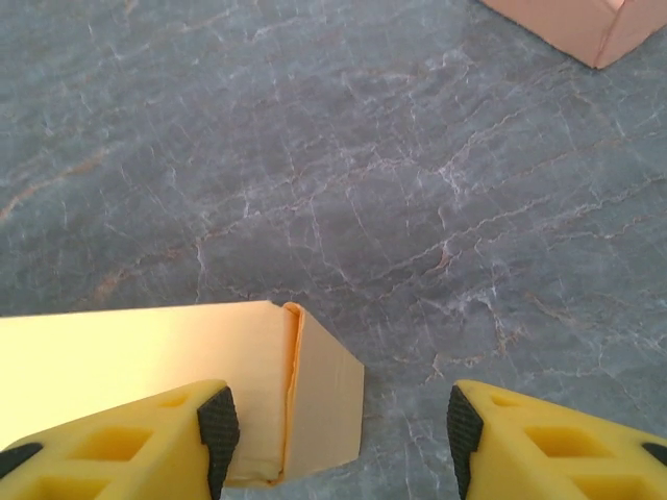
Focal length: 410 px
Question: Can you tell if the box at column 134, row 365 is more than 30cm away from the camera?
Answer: no

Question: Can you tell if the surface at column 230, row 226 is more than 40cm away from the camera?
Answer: no

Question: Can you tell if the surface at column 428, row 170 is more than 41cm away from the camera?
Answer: no

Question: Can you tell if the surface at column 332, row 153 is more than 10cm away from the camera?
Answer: yes

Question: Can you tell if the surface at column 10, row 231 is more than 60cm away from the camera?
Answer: no

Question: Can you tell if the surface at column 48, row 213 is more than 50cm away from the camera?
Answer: no

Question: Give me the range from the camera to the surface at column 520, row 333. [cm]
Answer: 18.4cm

